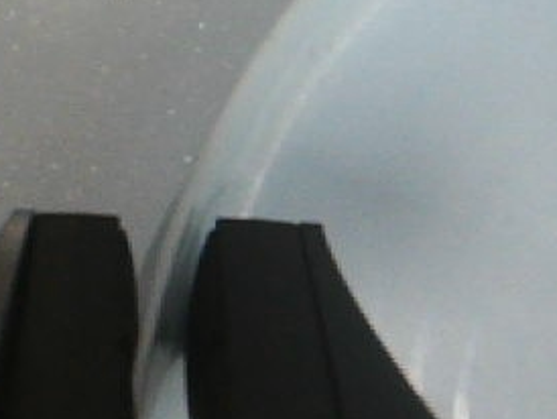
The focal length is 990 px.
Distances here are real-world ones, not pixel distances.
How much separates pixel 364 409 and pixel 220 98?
4.9 cm

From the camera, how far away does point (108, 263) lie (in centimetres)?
10.3

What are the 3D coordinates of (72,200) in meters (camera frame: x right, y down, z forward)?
(-0.025, -0.001, 0.122)

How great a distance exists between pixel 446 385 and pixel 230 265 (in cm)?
4.7

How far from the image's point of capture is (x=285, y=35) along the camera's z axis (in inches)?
4.95

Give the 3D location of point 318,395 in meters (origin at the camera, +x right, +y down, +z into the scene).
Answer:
(0.003, 0.016, 0.089)

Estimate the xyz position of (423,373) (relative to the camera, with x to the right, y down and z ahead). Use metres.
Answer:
(0.019, 0.021, 0.139)

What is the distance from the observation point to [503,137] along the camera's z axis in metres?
0.136

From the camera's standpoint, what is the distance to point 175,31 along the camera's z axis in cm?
12.2

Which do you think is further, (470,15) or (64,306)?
(470,15)

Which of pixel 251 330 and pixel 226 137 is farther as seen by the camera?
pixel 226 137

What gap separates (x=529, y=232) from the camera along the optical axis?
5.46 inches

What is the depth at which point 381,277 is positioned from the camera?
5.32 inches

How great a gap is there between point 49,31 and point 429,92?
0.050 m

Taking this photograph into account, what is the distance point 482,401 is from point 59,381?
0.072 m

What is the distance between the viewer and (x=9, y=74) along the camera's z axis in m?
0.118

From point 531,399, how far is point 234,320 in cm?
6.1

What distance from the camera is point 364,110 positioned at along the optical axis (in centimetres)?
13.1

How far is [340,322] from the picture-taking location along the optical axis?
0.327ft
